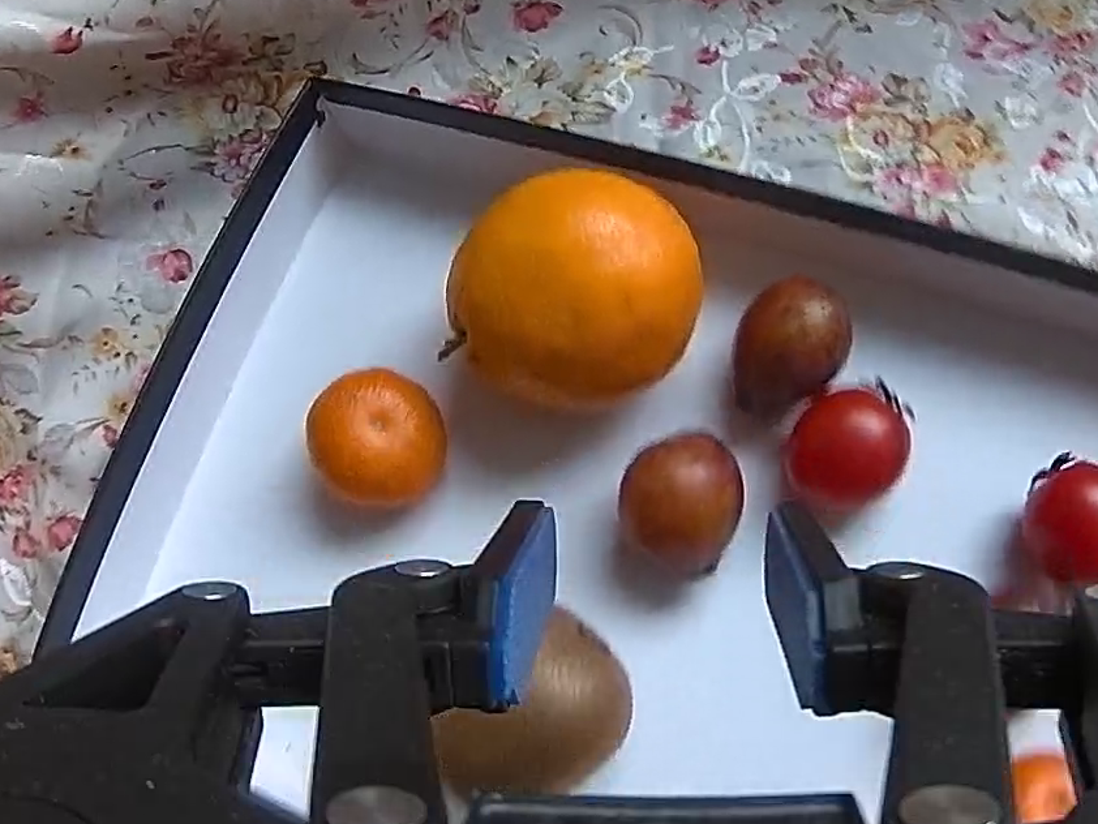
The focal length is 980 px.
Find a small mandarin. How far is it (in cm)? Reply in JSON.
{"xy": [374, 437], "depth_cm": 26.0}
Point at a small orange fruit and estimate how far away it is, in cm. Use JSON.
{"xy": [1043, 786], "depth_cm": 21.2}
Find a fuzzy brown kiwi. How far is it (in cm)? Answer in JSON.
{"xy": [554, 721], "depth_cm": 22.0}
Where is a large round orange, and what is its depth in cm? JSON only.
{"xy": [577, 284], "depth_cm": 24.6}
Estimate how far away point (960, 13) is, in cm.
36.3
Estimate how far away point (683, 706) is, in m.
0.25
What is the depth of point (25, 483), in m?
0.29
